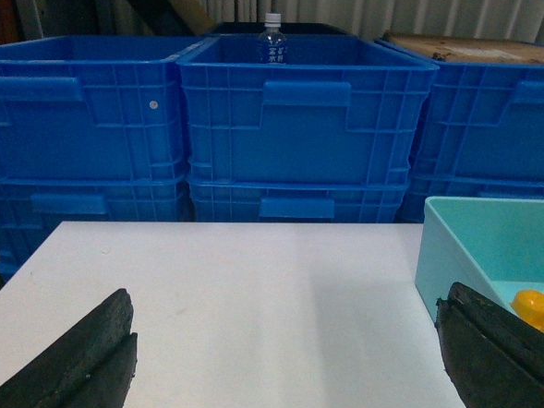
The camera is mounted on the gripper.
Prompt: The dark blue crate at (329, 117): how far in front of the fingers, along the direction the hand points? Measure in centimetres. Use a full sentence.
Response: The approach-axis offset between the TCP and the dark blue crate at (329, 117) is 39.7 centimetres.

Prompt: Tell me the sideways offset of the dark blue crate at (329, 117) relative to the end effector. Measure in centimetres. Use a full sentence.
Response: With respect to the gripper tips, the lateral displacement of the dark blue crate at (329, 117) is 8.5 centimetres right.

